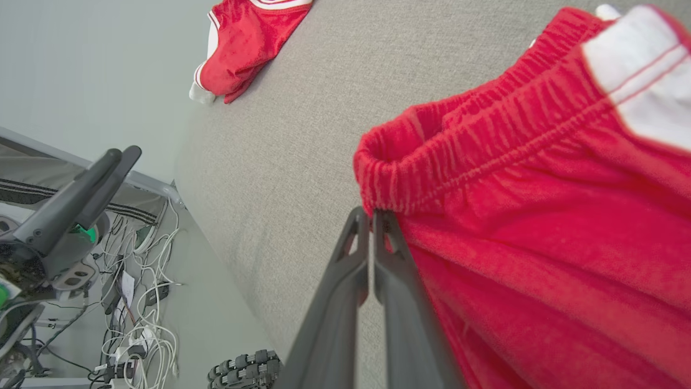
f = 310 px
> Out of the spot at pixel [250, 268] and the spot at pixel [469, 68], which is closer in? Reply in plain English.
Closer: the spot at pixel [469, 68]
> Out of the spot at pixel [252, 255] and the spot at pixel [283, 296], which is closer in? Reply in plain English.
Closer: the spot at pixel [283, 296]
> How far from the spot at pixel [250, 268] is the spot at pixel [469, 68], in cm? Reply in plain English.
Roughly 23.6 centimetres in a straight line.
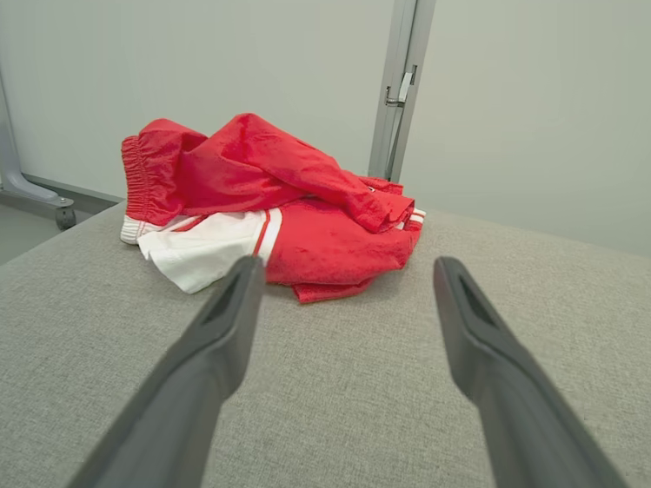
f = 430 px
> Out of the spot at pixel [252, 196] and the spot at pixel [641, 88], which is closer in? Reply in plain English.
Closer: the spot at pixel [252, 196]
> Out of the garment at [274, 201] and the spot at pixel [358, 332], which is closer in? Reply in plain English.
Closer: the spot at pixel [358, 332]
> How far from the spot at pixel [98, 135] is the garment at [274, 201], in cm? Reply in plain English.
Roughly 82.7 centimetres in a straight line.
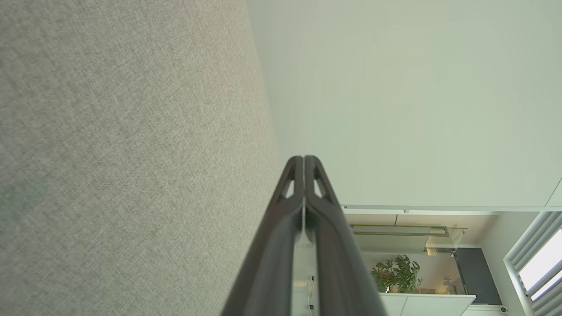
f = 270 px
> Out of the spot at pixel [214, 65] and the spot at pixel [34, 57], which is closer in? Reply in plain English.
Closer: the spot at pixel [34, 57]
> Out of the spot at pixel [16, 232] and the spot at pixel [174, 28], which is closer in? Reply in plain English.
Closer: the spot at pixel [16, 232]
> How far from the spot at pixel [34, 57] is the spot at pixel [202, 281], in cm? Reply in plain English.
Roughly 18.7 centimetres in a straight line.
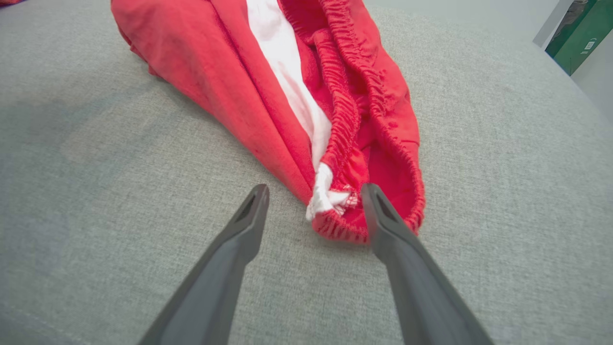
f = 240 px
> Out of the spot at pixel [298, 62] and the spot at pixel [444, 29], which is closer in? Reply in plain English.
Closer: the spot at pixel [298, 62]
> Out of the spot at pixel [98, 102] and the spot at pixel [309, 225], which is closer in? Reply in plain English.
Closer: the spot at pixel [309, 225]
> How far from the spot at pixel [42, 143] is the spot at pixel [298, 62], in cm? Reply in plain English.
Roughly 18.0 centimetres in a straight line.
